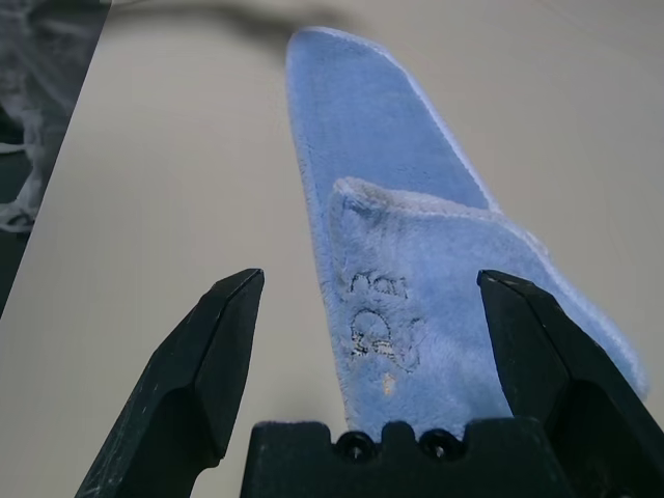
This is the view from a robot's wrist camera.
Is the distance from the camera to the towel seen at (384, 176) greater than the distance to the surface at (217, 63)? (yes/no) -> No.
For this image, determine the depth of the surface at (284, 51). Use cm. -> 37.3 cm.
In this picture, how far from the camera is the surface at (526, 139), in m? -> 0.323 m.
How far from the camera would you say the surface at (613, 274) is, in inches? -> 9.3 in.
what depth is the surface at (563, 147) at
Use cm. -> 32.3 cm.
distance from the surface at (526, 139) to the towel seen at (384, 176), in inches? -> 5.7 in.
